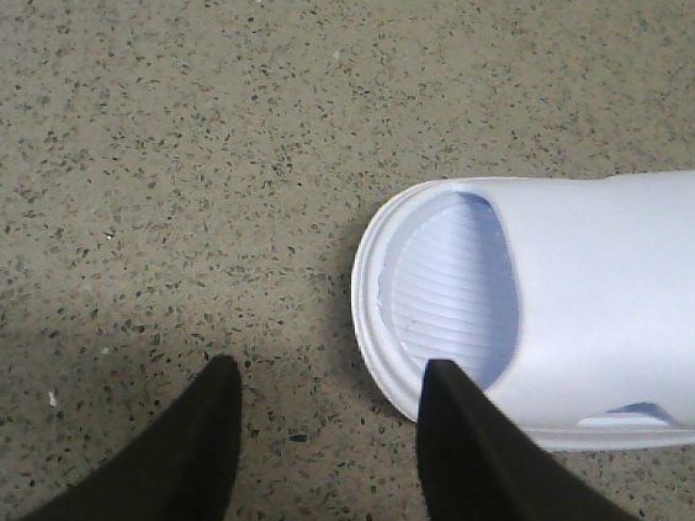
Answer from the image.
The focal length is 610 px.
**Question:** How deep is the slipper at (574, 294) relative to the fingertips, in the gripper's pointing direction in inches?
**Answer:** 2.7 inches

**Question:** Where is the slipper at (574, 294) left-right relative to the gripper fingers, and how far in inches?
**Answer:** 2.9 inches right

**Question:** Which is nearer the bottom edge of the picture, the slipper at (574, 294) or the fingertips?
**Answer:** the fingertips

